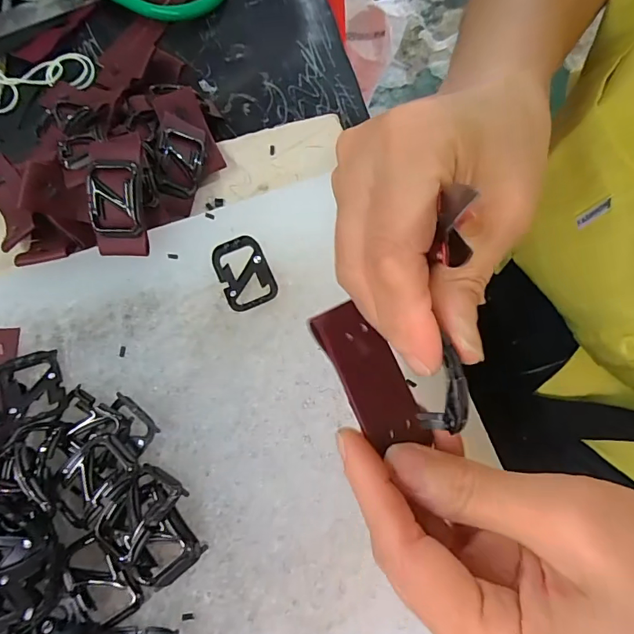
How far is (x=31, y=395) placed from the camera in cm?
21.5

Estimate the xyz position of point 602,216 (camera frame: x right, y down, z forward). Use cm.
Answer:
(14.7, -5.2, 23.2)

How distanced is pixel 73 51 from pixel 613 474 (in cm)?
52.1

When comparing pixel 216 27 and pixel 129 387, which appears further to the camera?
pixel 216 27

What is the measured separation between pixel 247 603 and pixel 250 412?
0.08 metres

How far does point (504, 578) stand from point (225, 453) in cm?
12.7

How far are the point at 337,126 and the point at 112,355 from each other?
204 mm

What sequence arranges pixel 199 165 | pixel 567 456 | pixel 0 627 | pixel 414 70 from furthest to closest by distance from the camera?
1. pixel 414 70
2. pixel 567 456
3. pixel 199 165
4. pixel 0 627

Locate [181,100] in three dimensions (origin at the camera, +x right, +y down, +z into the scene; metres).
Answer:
(-0.087, -0.139, 0.281)

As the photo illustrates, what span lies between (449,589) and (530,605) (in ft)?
0.07

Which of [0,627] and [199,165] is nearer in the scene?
[0,627]

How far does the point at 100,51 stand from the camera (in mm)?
351

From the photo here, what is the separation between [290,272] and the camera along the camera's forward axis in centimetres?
24.2

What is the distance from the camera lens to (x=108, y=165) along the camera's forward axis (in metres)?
0.23

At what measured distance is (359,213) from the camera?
0.14m

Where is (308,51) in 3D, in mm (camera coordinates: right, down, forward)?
(-7, -205, 341)

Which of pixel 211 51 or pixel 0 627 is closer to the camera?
pixel 0 627

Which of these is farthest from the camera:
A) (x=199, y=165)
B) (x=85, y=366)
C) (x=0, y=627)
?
(x=199, y=165)

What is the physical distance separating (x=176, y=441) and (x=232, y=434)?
0.092ft

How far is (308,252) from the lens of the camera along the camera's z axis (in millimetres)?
245

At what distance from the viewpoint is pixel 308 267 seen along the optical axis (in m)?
0.24

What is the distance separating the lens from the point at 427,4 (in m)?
1.43

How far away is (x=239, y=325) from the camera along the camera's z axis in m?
0.23
